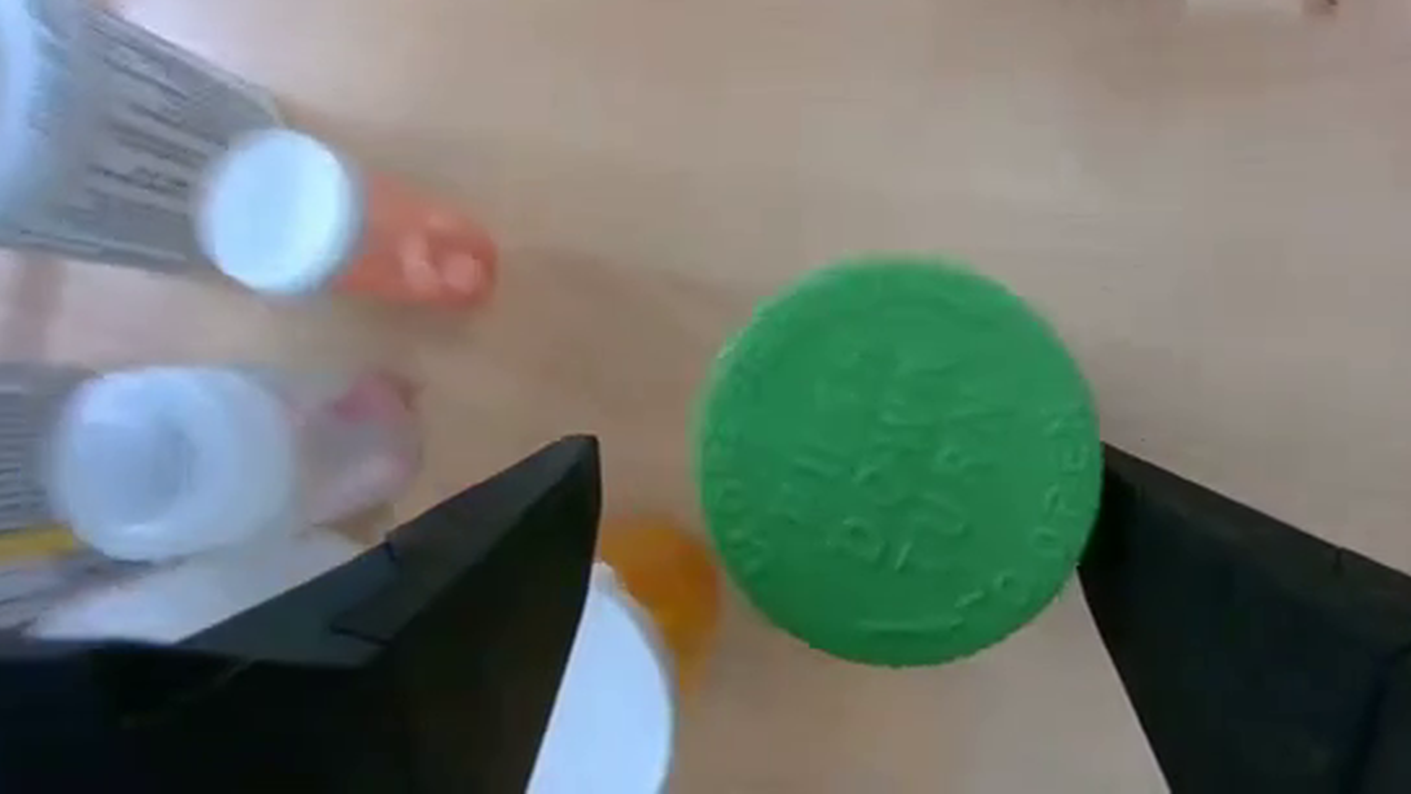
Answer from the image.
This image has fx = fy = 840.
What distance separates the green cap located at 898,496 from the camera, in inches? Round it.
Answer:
3
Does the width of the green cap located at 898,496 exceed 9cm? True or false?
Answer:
False
